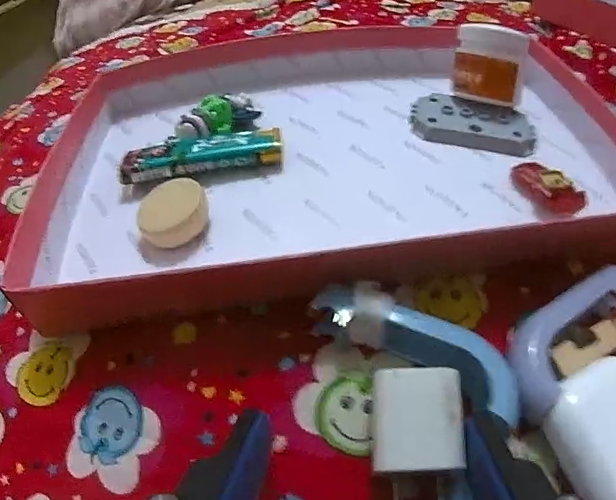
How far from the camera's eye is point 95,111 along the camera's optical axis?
23.4 centimetres

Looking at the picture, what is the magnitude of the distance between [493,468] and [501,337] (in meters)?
0.070

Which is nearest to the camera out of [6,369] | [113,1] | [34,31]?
[6,369]

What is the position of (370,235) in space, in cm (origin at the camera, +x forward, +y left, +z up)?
(17.3, -2.5, 0.6)

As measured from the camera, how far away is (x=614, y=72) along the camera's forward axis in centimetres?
31.0

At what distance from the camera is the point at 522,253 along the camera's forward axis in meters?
0.146

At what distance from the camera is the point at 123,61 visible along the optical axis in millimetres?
384

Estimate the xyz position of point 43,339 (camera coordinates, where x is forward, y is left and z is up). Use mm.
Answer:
(158, 112, -33)

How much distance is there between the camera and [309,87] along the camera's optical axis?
25.7 centimetres

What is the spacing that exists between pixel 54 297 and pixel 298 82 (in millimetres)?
192

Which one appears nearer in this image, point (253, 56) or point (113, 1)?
point (253, 56)

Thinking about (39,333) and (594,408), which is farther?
(39,333)

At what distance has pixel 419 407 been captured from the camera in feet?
0.355

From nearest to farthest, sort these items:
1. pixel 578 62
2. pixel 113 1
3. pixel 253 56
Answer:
pixel 253 56, pixel 578 62, pixel 113 1

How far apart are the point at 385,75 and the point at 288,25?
0.173 m

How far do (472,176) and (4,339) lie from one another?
0.738 ft

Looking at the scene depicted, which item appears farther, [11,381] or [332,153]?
[332,153]

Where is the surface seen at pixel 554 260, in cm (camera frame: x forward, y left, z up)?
(15.5, -9.7, -0.2)

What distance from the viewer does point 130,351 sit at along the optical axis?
15.2cm

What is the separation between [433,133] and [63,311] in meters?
0.183

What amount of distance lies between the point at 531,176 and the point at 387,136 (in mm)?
74

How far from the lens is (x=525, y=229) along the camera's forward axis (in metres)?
0.132

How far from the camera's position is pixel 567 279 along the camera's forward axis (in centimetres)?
15.7
